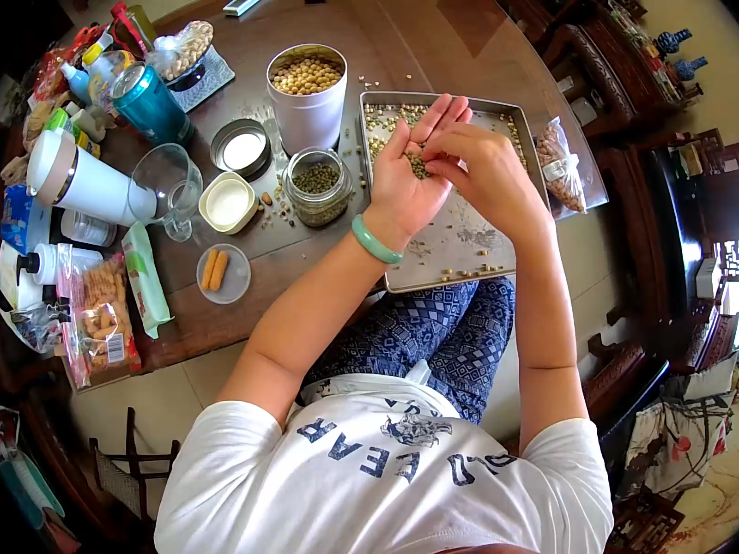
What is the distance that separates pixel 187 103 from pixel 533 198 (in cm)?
50.5

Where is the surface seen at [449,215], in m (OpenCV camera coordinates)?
(0.113, -0.088, 0.385)

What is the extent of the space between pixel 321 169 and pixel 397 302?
0.919ft

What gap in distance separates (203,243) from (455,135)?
1.169ft

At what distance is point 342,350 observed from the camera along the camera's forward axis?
0.51 metres

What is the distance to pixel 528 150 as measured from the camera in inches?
15.44

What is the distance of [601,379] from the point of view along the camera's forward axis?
790 millimetres

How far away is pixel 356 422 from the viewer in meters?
0.26

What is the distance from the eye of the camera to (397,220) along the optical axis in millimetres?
278

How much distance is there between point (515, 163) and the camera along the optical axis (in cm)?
21.1

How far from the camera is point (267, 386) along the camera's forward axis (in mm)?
271

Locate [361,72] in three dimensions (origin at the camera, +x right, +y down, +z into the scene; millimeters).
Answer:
(-18, -333, 374)

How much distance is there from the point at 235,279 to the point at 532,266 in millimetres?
345

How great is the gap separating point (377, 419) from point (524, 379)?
0.21 meters

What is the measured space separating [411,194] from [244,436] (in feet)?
0.90

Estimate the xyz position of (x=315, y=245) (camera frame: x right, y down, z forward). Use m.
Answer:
(-0.071, -0.041, 0.367)

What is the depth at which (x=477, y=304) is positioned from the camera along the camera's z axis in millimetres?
538

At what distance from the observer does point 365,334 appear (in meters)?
0.51
